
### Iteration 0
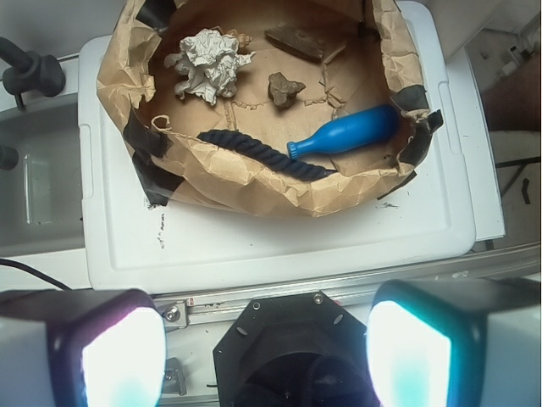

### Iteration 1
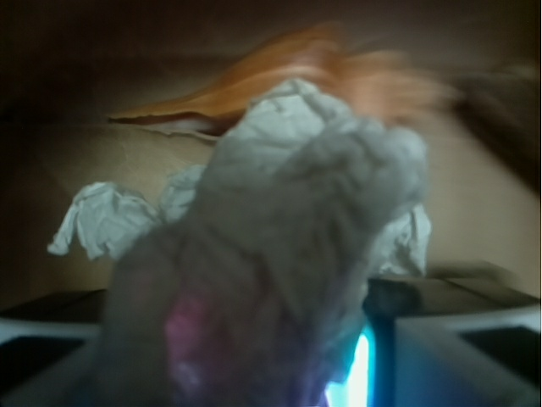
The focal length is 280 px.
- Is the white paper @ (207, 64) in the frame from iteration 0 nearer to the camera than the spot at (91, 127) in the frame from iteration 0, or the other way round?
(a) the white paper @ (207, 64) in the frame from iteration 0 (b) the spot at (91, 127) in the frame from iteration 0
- a
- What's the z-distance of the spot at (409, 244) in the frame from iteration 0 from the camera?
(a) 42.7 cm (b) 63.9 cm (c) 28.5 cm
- c
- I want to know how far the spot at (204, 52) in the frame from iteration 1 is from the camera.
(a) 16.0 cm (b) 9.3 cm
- b
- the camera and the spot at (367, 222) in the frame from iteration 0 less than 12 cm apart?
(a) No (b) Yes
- a
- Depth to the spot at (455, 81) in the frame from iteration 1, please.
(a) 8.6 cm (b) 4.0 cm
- a
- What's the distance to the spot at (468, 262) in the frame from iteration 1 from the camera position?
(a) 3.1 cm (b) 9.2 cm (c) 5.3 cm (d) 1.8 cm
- b
